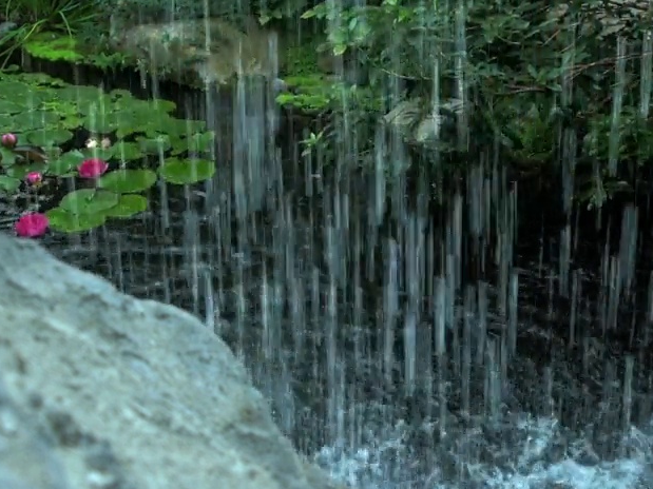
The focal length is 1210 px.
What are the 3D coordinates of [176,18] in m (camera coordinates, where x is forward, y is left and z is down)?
(8.83, 1.10, -1.66)

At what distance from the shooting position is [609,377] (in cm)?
466

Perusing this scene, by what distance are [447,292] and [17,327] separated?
4.20 meters

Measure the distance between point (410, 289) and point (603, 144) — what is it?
3.48ft

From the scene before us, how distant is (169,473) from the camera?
47.3 inches

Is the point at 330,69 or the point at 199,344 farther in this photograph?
the point at 330,69

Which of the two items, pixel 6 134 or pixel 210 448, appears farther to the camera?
pixel 6 134

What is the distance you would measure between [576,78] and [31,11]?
560 centimetres

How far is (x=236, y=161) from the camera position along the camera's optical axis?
695 centimetres

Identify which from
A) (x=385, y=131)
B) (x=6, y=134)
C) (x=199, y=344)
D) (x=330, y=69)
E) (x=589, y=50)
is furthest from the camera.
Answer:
(x=330, y=69)

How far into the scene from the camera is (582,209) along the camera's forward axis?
6.04m

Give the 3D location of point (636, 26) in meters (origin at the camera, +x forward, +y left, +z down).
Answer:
(4.94, -1.26, -0.89)

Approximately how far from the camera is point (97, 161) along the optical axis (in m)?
6.42

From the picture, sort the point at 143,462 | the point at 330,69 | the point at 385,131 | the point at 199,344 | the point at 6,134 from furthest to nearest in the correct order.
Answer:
the point at 330,69 → the point at 6,134 → the point at 385,131 → the point at 199,344 → the point at 143,462

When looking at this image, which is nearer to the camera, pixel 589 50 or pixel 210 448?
pixel 210 448

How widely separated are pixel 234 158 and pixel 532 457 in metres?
3.35

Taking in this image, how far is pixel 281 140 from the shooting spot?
7.31 metres

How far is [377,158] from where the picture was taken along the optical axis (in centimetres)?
599

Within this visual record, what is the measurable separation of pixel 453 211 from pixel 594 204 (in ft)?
2.53

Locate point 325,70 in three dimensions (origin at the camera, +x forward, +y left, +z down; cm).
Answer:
(846, 1, -122)

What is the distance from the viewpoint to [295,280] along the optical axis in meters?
5.51

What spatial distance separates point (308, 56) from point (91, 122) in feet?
6.01

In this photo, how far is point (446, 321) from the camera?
5107mm
